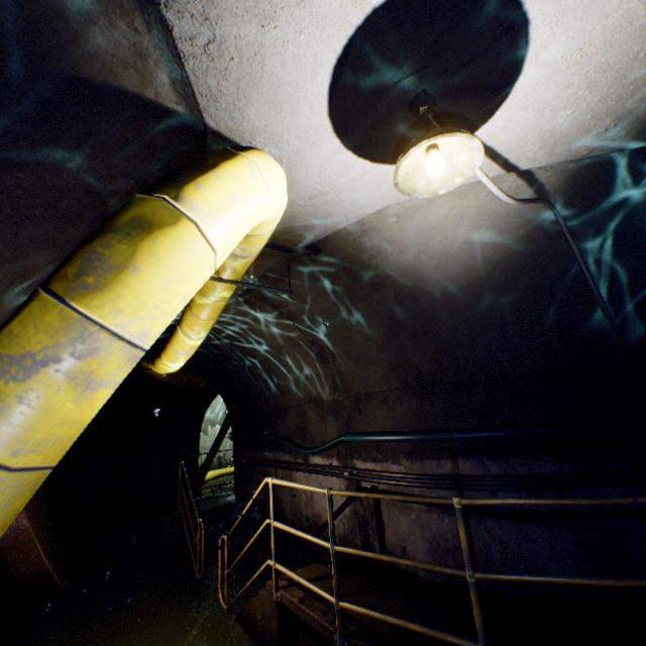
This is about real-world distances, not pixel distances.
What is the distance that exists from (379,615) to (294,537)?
153 inches

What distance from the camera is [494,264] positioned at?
3471 millimetres

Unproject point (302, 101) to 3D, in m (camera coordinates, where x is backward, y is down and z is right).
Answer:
(-1.90, -1.31, -0.12)

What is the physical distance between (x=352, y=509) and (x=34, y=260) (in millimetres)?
4973

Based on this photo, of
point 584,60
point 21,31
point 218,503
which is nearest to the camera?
point 21,31

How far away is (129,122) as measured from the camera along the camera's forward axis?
6.35 ft

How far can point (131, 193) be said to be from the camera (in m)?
2.44

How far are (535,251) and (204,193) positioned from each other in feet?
11.0

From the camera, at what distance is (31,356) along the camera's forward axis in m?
1.01

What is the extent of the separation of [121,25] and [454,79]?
174 centimetres

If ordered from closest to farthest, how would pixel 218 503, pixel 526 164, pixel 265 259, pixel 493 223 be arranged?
pixel 526 164
pixel 493 223
pixel 265 259
pixel 218 503

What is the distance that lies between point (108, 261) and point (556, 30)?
2388 millimetres

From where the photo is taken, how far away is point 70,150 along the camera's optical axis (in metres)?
1.90

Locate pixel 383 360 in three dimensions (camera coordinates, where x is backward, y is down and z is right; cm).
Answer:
(-444, 52, 83)

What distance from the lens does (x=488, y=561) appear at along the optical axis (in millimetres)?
3564

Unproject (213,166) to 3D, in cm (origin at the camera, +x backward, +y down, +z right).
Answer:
(-145, -70, -49)

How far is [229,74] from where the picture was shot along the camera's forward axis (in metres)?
1.72

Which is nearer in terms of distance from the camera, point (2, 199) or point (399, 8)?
point (399, 8)

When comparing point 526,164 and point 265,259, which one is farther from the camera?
point 265,259

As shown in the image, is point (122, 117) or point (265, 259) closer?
point (122, 117)

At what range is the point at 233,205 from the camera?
4.68 ft

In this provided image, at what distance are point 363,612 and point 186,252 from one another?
3.43 meters

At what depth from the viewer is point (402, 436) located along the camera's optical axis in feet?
13.8
